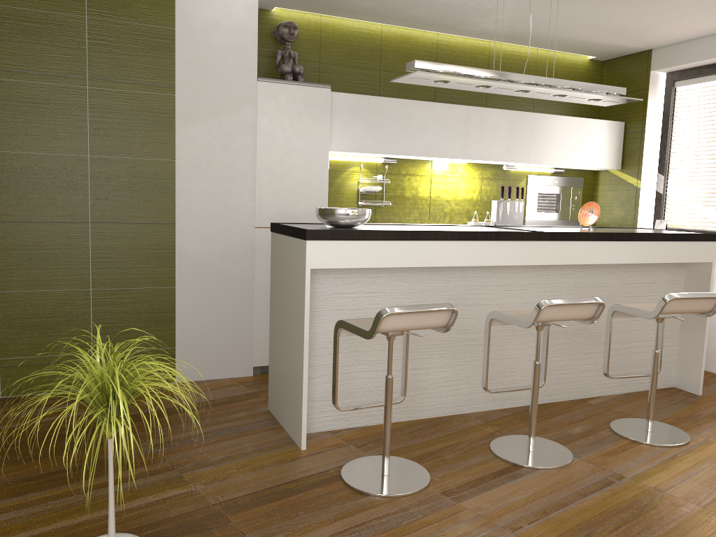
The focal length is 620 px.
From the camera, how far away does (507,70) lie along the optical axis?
5525mm

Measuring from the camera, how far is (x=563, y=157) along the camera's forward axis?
547cm

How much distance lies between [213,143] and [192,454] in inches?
80.9

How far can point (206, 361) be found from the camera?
4.30 meters

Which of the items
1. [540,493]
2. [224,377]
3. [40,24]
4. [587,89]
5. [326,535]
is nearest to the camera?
[326,535]

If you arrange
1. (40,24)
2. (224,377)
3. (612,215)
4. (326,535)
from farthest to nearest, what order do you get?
(612,215) → (224,377) → (40,24) → (326,535)

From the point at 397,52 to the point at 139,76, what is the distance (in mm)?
2146

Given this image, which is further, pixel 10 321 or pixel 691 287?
pixel 691 287

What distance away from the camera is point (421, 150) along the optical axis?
4910 mm

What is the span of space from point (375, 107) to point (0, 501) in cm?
346

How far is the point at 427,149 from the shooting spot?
16.2 feet

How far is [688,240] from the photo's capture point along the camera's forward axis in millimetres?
4102

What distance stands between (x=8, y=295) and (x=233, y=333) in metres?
1.41

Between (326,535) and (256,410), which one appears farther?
(256,410)

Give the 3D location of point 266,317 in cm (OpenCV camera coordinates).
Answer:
(-65, 35, 443)

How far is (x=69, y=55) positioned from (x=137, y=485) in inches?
101

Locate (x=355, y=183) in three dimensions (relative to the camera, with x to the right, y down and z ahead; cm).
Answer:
(-2, -70, 508)

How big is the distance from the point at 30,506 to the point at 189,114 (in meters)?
2.51

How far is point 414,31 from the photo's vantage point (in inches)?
202

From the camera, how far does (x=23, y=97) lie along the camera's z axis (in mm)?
3672

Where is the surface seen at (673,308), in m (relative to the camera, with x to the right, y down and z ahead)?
(1.68, 0.21, 3.31)

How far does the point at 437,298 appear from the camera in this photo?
3.64 metres
